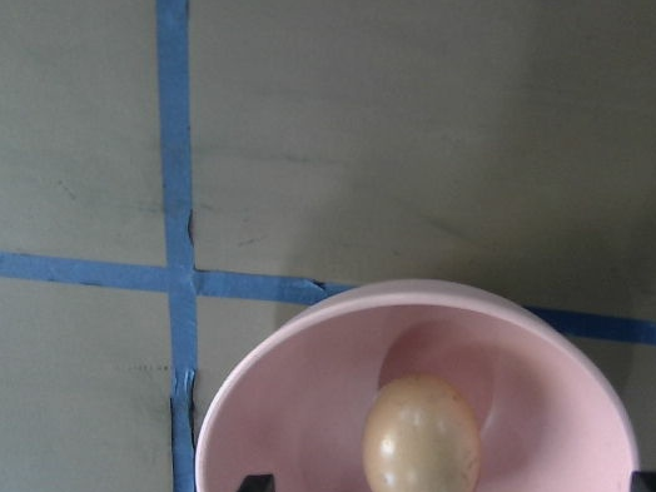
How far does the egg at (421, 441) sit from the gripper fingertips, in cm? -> Approximately 3.3 centimeters.
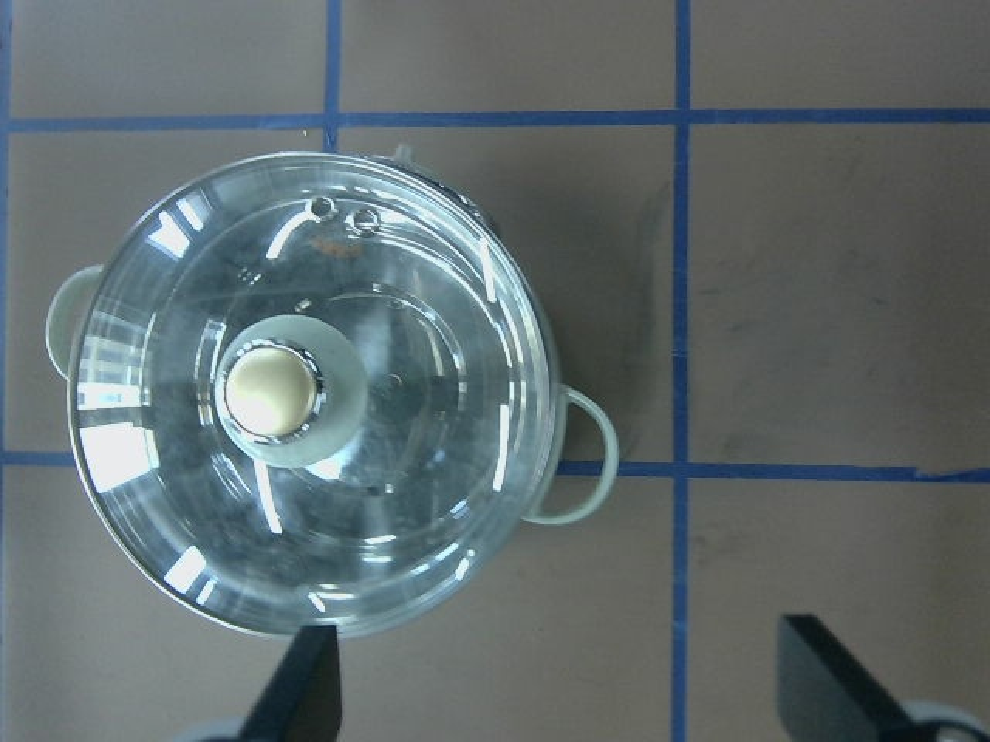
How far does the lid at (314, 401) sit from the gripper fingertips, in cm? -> Approximately 17.3 centimeters.
